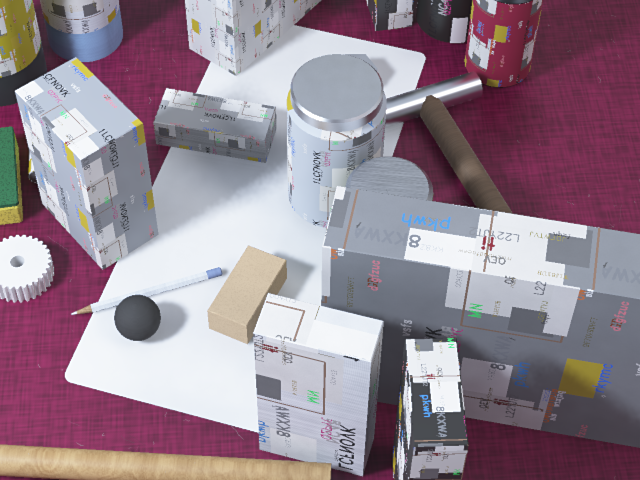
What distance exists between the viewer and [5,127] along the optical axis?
1.31 metres

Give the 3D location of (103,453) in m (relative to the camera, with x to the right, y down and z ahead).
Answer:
(-0.173, 0.171, 1.119)

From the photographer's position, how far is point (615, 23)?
1444 mm

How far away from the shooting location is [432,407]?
96.9 centimetres

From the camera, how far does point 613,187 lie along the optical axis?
131.6 cm

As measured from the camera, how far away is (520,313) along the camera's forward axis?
1032mm

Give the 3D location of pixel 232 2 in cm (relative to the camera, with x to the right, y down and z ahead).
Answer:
(-8.2, -22.3, 131.3)

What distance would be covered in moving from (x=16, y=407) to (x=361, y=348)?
337mm

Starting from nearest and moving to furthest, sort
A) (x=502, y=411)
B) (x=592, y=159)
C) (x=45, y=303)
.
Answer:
(x=502, y=411)
(x=45, y=303)
(x=592, y=159)

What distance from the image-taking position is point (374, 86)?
1.19 meters

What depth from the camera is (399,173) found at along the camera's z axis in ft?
3.88

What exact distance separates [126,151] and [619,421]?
45.9 centimetres

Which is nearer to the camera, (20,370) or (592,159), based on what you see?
(20,370)

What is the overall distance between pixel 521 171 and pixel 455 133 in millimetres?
73

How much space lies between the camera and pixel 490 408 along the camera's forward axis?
114.9 centimetres

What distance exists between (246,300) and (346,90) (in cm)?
19.8

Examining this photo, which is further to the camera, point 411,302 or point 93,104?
point 93,104
